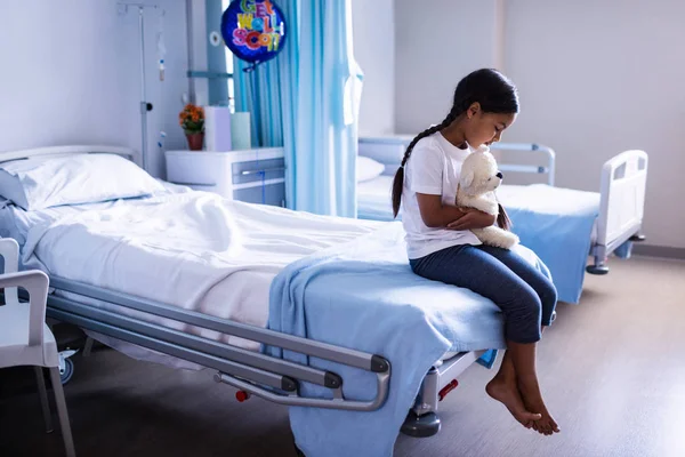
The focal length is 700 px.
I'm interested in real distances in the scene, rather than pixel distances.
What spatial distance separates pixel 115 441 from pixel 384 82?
3815 millimetres

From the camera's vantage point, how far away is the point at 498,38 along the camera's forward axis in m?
5.14

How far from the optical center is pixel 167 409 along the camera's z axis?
2496 mm

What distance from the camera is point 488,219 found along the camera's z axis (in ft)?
6.47

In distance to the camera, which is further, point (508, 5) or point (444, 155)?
point (508, 5)

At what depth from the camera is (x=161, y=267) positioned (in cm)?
220

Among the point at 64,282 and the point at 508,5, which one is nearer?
the point at 64,282

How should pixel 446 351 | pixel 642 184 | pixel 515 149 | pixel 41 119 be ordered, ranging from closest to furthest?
pixel 446 351 < pixel 41 119 < pixel 642 184 < pixel 515 149

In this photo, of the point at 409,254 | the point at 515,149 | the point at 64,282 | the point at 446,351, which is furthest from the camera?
the point at 515,149

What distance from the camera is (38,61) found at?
322 centimetres

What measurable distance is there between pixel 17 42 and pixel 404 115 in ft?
10.3

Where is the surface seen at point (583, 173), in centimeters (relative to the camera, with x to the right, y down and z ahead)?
(174, -40, 506)

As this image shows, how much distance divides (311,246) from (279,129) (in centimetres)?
178

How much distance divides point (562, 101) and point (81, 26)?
3.30 meters

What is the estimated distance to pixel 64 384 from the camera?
2.70 metres

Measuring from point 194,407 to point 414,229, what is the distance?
1094 millimetres

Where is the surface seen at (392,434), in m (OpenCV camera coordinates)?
(0.12, 0.50, 1.70)

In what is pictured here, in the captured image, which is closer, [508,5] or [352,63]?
[352,63]

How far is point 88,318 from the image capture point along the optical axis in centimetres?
236

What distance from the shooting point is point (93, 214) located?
109 inches

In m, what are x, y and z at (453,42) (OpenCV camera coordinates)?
(0.84, -1.40, 5.27)

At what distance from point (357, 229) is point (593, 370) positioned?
114 centimetres

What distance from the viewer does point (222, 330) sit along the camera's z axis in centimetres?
196
